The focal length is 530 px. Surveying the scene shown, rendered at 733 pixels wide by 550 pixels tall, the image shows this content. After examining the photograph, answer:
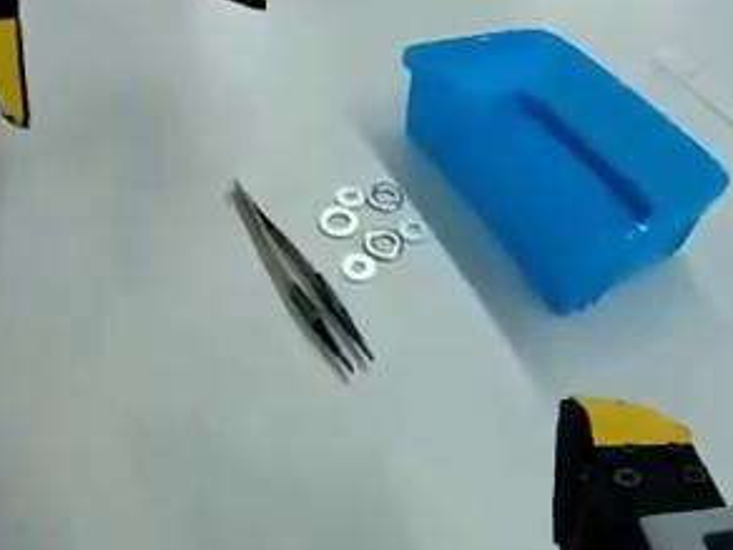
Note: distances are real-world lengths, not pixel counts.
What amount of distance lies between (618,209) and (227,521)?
0.254 metres

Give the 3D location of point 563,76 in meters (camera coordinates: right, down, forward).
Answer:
(0.133, -0.122, 0.314)

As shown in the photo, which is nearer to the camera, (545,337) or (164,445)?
(164,445)

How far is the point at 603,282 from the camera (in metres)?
0.222

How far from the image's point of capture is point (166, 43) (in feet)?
1.184

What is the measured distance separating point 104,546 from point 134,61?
331mm

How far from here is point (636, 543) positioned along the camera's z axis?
6.6 centimetres

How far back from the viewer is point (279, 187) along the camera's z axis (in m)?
0.272

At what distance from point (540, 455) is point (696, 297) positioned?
133mm

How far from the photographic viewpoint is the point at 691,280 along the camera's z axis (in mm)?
256

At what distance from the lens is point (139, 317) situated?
212mm

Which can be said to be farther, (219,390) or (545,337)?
(545,337)

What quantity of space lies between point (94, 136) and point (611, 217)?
0.309 metres

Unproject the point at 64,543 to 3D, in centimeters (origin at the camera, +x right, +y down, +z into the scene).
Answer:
(-9.8, 10.1, 14.8)

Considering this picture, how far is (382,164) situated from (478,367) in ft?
0.428

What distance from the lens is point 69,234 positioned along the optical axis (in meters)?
0.234

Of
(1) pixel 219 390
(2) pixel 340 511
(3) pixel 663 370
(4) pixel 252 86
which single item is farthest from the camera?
(4) pixel 252 86

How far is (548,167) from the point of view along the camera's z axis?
0.986ft

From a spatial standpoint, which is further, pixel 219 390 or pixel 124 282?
pixel 124 282

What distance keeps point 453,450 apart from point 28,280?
0.657 ft

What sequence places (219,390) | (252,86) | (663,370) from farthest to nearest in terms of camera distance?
1. (252,86)
2. (663,370)
3. (219,390)

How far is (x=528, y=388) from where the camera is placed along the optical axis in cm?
21.3

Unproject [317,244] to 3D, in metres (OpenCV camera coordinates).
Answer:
(-0.023, -0.014, 0.250)
